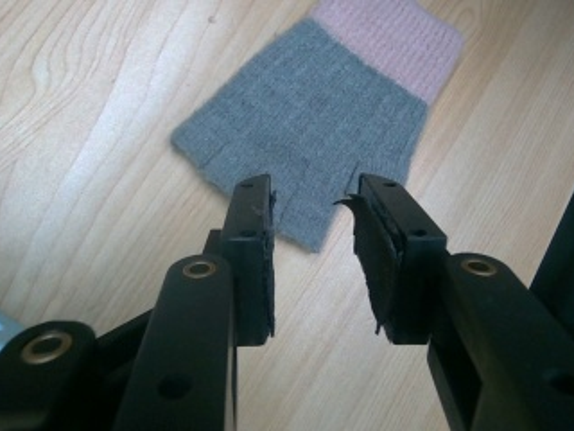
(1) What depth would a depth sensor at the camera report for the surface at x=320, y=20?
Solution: 22.4 cm
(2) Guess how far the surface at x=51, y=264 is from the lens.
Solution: 17.7 cm
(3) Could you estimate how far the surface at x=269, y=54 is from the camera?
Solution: 21.4 cm
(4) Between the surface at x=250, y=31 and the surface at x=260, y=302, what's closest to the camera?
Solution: the surface at x=260, y=302
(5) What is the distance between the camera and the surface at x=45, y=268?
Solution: 17.6 cm
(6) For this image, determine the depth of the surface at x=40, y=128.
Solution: 18.6 cm
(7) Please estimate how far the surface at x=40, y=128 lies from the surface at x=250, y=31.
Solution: 11.8 cm
